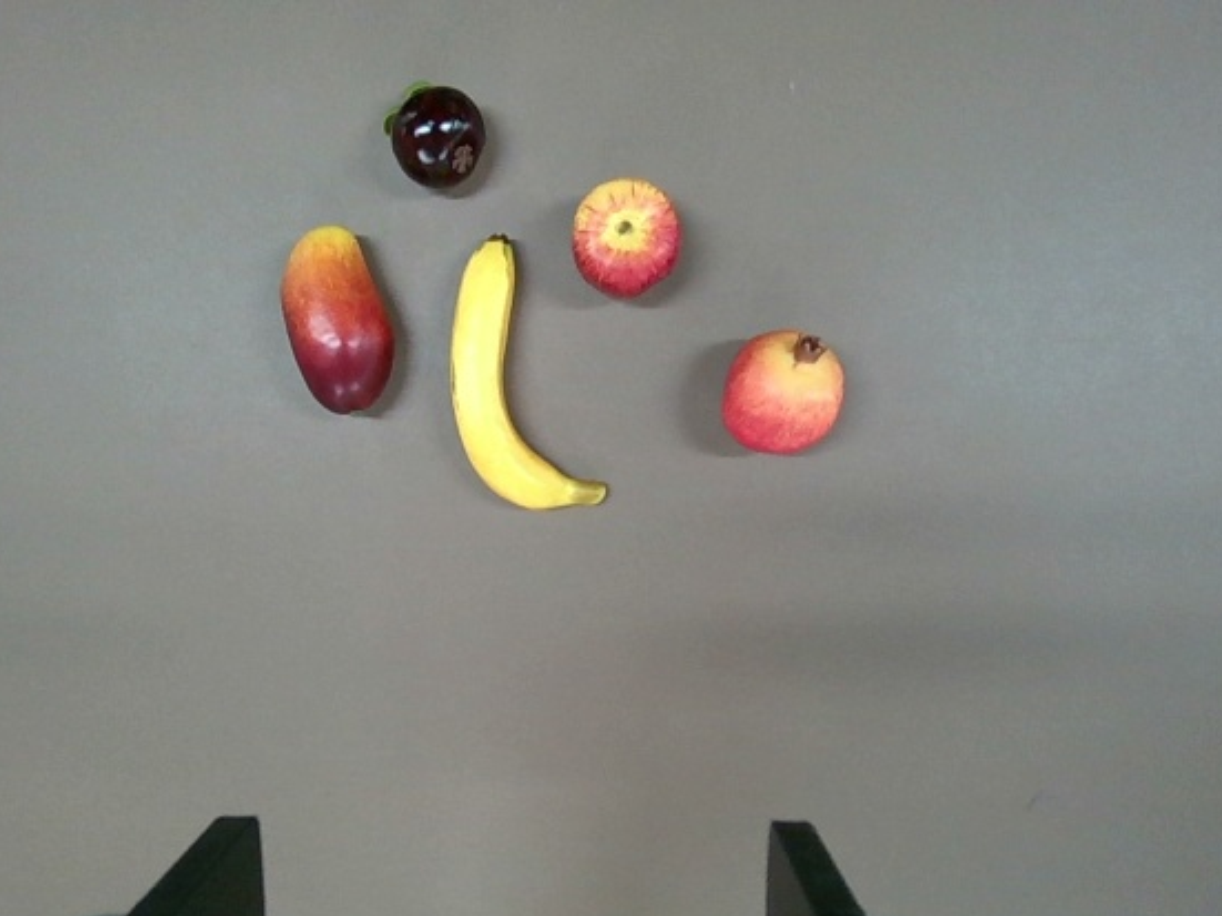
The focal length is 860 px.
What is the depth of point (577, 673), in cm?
64.3
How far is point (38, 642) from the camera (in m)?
0.66
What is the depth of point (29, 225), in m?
0.60
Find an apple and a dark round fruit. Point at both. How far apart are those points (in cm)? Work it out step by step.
Apple: pixel (786, 375), depth ≈ 52.9 cm
Dark round fruit: pixel (435, 131), depth ≈ 53.8 cm
Difference across the image ≈ 26.8 cm
Depth difference = 53.8 - 52.9 = 0.9 cm
Total distance = √(difference across the image² + depth difference²) = √(26.8² + 0.9²) = 26.8 cm
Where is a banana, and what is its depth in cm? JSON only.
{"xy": [504, 460], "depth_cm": 58.3}
